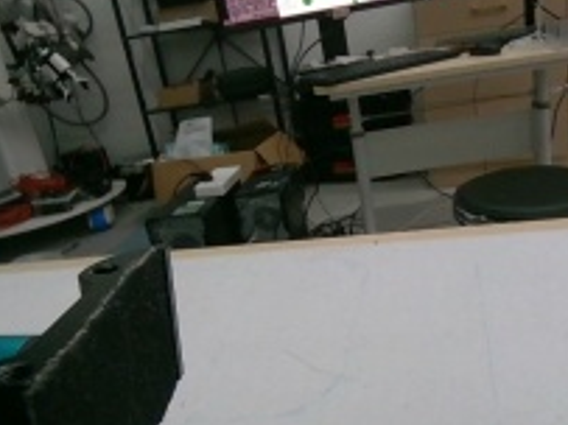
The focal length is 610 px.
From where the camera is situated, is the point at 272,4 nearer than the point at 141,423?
No

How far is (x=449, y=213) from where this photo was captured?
230.5cm

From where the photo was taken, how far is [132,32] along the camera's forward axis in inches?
131.15

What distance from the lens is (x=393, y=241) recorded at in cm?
46.1

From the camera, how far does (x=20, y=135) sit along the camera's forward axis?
3.053 metres

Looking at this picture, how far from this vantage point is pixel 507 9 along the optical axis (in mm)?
2343

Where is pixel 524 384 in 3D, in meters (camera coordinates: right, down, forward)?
(0.111, 0.079, 0.265)

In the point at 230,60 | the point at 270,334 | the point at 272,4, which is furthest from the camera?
the point at 230,60

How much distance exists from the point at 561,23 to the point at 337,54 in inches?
25.42

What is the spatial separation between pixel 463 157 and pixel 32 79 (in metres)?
2.016

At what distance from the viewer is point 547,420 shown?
239mm

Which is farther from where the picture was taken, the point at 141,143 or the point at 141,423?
the point at 141,143

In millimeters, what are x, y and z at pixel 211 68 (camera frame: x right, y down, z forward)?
(-380, -776, 3427)

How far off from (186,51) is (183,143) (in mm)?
846

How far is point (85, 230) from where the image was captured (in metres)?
2.972

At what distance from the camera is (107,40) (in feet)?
11.197

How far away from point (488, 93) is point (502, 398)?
2453mm

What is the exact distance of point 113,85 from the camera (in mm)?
3454

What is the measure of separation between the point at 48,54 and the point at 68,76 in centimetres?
12.6

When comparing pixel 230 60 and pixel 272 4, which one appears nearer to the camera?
pixel 272 4

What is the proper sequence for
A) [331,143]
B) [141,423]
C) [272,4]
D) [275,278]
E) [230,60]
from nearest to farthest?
[141,423], [275,278], [272,4], [331,143], [230,60]

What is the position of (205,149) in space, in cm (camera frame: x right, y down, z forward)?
(-33.3, -27.2, 275.5)

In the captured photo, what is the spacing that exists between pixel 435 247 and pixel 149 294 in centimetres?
36.7
